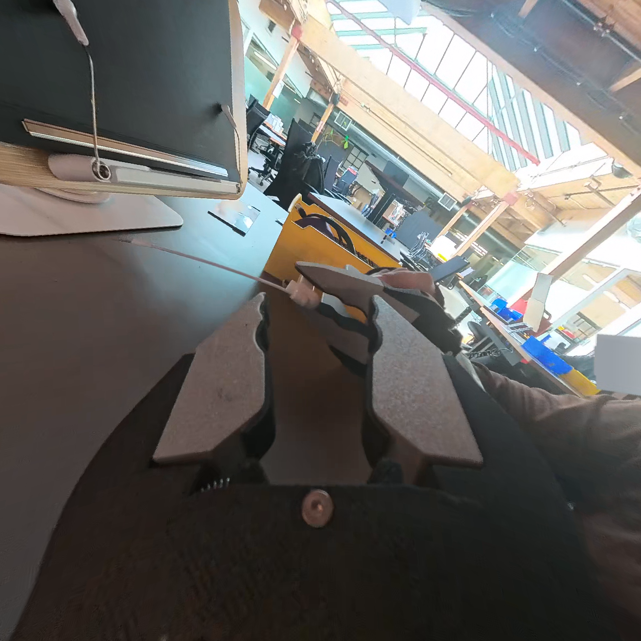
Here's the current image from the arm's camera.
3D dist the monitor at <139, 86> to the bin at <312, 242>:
0.235 meters.
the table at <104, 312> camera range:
0.211 meters.
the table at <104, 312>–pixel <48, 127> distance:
0.121 meters.
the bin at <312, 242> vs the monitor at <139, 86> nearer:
The monitor.
